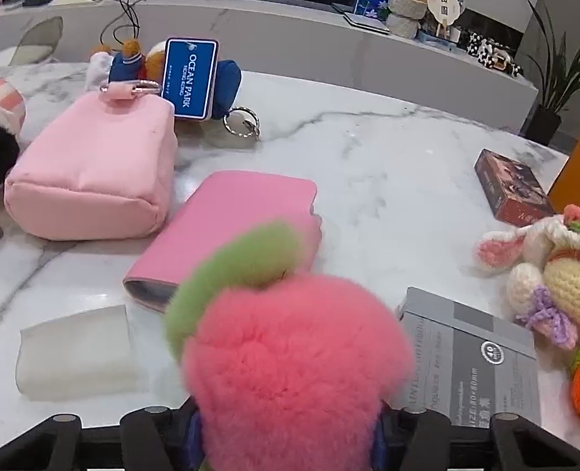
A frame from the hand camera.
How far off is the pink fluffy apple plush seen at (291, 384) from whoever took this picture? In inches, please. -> 4.1 in
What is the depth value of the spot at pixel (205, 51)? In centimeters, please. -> 27.6 cm
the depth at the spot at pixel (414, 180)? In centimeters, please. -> 33.5 cm
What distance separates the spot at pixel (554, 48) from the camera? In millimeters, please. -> 1463 mm
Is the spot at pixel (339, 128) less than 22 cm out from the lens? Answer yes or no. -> no
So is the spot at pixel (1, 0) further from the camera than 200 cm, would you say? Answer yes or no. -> no
